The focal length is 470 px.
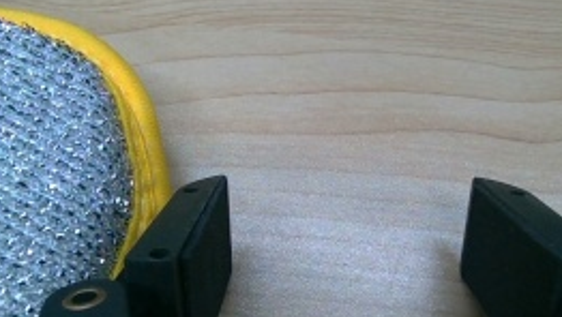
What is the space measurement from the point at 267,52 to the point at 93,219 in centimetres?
7.9

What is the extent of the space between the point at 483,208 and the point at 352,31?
83 mm

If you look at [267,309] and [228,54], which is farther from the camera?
[228,54]

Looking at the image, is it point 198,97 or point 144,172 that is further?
point 198,97

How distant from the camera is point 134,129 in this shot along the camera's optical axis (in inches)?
4.11

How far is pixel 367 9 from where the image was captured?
155 millimetres

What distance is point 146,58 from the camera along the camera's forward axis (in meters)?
0.146

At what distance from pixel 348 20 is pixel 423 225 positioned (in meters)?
0.074

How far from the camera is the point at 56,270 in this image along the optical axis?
8.1 cm

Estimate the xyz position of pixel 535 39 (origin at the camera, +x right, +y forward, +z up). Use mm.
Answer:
(80, 145, 37)

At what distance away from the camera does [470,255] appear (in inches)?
3.66

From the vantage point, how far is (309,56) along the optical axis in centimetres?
14.4

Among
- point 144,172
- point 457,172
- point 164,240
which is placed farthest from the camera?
point 457,172

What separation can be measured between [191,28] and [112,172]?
7.4cm

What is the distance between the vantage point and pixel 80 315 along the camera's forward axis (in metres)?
0.058

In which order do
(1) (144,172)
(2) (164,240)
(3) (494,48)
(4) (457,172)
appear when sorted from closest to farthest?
1. (2) (164,240)
2. (1) (144,172)
3. (4) (457,172)
4. (3) (494,48)

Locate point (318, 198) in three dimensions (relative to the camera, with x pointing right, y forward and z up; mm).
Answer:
(10, 118, -10)

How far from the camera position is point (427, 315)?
100 millimetres

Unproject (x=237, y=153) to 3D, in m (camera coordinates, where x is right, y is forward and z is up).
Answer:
(-0.012, 0.126, 0.001)

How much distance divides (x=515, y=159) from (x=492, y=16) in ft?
0.183

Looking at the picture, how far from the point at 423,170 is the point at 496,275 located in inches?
1.78

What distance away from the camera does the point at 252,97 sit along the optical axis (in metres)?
0.136

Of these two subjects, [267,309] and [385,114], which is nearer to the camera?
[267,309]
